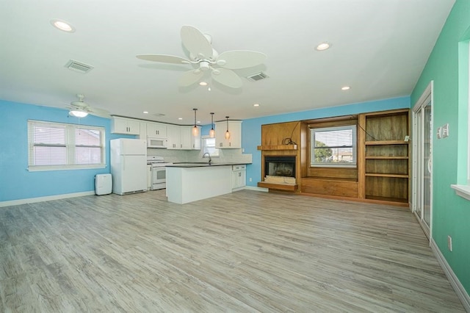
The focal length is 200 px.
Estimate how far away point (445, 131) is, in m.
2.006
